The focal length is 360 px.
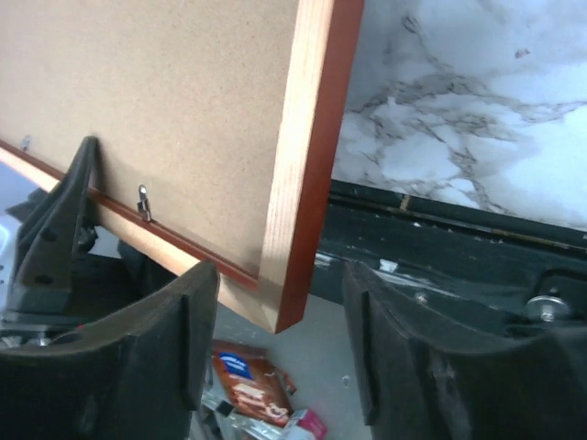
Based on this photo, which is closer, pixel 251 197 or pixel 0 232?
pixel 251 197

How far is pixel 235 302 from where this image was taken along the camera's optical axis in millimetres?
155

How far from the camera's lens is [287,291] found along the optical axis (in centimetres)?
13.9

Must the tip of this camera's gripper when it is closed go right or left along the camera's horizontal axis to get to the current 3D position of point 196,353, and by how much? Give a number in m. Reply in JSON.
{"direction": "left", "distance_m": 0.024}

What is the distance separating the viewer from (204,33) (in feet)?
0.565

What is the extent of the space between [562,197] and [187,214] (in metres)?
0.236

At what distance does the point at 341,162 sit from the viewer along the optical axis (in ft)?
1.023

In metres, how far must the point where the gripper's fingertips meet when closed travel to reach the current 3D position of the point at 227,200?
0.046

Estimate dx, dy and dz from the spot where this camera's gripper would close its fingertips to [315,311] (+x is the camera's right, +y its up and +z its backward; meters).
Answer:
(0.030, -0.087, -0.279)

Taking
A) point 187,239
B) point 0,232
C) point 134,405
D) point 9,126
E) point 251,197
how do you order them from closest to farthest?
1. point 134,405
2. point 251,197
3. point 187,239
4. point 9,126
5. point 0,232

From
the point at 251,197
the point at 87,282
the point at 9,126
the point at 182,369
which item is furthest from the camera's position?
the point at 9,126

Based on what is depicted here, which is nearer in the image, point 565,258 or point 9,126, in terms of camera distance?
point 565,258

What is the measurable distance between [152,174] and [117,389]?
16.3 cm

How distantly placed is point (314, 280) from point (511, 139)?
0.787 ft

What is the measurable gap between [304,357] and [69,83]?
400 mm

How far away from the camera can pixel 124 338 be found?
71 mm

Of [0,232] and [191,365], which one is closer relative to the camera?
[191,365]

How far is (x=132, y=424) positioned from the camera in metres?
0.071

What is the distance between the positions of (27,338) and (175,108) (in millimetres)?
139

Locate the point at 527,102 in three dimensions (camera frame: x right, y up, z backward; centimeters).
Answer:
(14.2, 7.3, -21.8)

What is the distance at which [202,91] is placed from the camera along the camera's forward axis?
0.581 feet

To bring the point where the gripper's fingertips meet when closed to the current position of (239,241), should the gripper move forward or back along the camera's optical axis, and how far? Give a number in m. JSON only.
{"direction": "forward", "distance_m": 0.019}

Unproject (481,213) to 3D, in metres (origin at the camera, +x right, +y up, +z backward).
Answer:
(0.139, 0.007, -0.268)

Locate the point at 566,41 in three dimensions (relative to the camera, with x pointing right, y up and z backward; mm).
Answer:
(149, 99, -196)

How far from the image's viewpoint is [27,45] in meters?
0.279

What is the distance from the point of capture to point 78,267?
228 millimetres

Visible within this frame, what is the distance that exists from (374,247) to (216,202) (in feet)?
0.653
